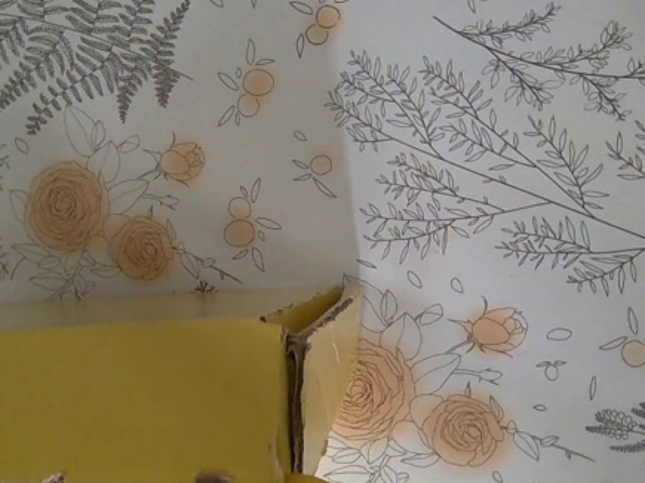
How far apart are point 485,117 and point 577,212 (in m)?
0.048

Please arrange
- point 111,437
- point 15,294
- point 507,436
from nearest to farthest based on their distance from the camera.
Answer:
point 111,437
point 507,436
point 15,294

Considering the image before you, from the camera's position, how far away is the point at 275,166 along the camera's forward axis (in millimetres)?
234

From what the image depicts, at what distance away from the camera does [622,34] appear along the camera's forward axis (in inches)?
8.65

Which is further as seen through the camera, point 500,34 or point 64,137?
point 64,137

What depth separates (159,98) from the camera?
0.800 feet

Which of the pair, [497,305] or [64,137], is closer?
[497,305]

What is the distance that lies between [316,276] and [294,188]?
0.036 meters

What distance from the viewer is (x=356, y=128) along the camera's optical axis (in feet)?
0.757

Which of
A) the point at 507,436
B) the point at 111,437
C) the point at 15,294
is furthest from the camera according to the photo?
the point at 15,294

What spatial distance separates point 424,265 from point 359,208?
0.109 feet

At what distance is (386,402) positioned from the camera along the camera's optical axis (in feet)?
0.723

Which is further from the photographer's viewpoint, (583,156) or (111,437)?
(583,156)

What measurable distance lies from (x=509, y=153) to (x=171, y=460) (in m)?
0.179

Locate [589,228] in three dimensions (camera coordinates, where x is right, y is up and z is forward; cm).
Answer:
(9.5, 0.4, 21.5)

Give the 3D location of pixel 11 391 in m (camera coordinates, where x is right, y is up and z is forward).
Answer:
(-0.049, -0.024, 0.086)

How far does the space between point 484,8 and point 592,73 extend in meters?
0.046

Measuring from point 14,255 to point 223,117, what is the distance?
11.3 centimetres

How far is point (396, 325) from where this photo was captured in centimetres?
22.2

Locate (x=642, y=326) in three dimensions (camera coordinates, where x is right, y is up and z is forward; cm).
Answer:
(11.2, -3.0, 21.0)

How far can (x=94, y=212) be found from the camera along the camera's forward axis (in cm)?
24.4

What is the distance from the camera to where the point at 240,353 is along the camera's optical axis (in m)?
0.090

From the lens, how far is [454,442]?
21.5 cm
